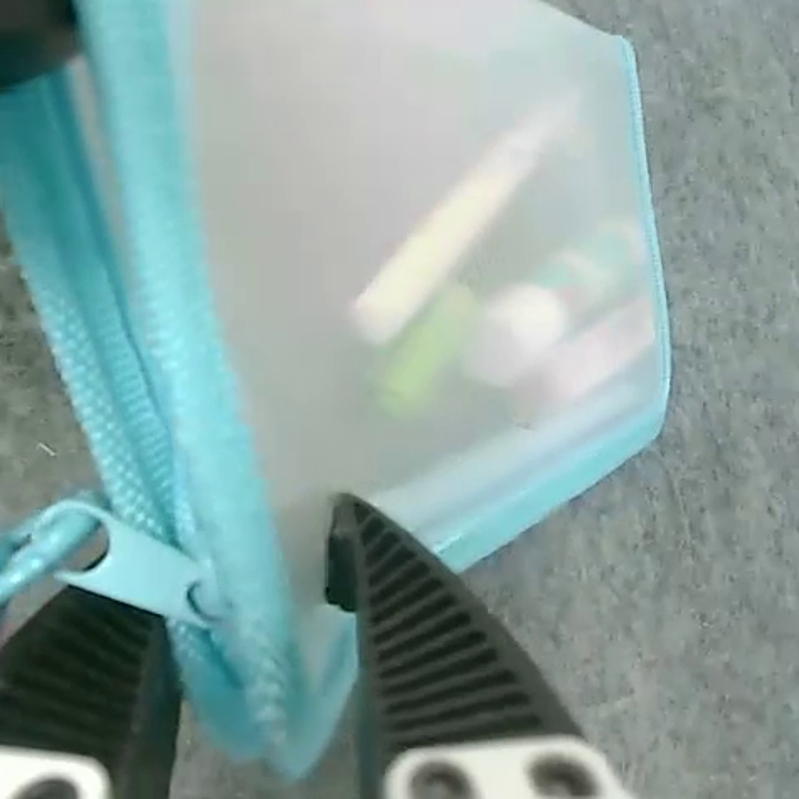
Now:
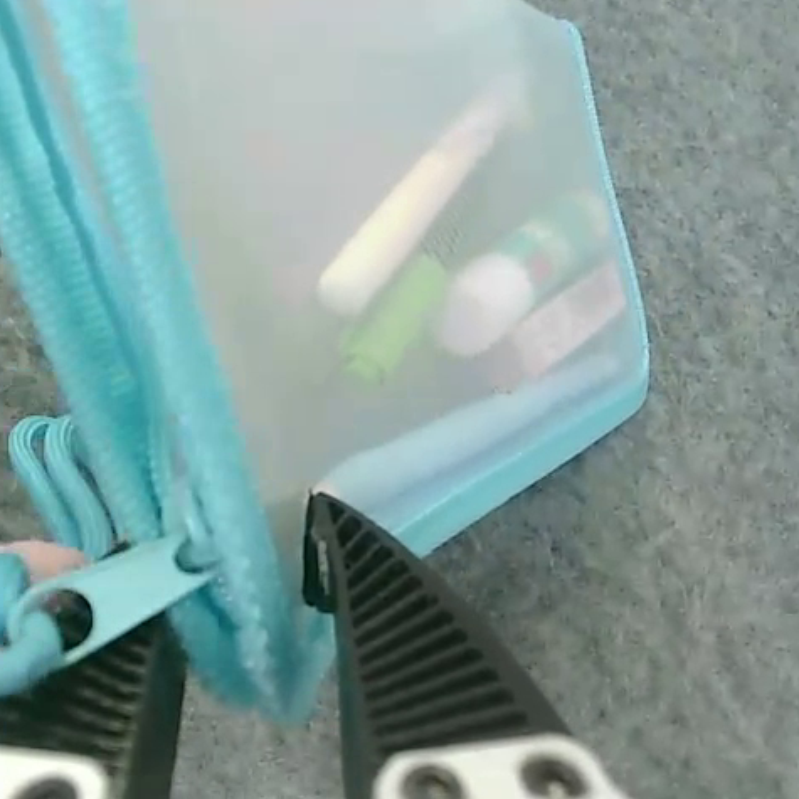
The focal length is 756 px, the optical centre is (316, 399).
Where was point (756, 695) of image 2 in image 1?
out of view
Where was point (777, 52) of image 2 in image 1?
out of view
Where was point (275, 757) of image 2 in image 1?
out of view
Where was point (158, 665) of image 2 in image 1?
on the gripper
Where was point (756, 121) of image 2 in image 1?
out of view
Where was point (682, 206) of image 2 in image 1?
[724, 376]
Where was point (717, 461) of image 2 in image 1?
[686, 641]
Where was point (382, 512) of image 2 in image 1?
hidden
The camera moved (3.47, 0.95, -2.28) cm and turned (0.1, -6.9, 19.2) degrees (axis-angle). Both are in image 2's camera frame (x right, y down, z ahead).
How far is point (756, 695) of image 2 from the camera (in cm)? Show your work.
Same point in image 1: out of view, so can't triangulate
Estimated depth: about 23.1 cm
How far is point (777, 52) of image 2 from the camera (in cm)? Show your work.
Same point in image 1: out of view, so can't triangulate
Estimated depth: about 31.8 cm
